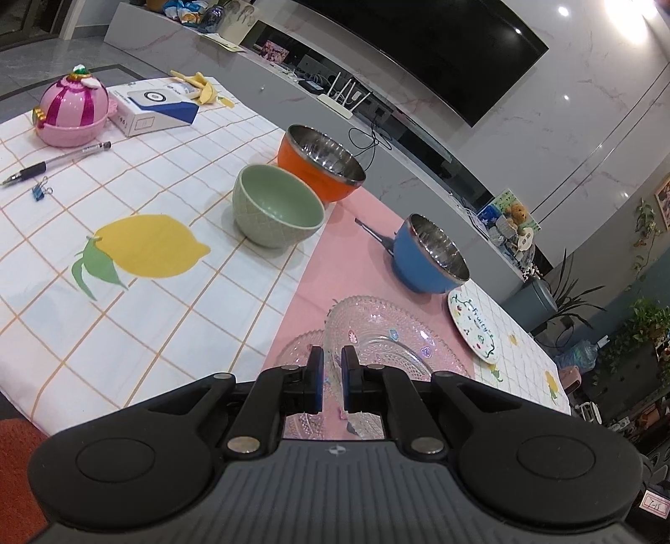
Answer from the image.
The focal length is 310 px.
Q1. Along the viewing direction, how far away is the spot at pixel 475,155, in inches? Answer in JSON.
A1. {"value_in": 60.7}

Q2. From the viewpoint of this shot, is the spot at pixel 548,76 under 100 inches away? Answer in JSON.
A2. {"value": true}

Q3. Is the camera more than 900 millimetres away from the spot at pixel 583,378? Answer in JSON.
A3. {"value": true}

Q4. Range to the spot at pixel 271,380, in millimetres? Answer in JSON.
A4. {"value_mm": 96}

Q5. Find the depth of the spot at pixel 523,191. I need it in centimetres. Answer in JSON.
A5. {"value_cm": 157.5}

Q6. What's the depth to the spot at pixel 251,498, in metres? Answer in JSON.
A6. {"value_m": 0.045}

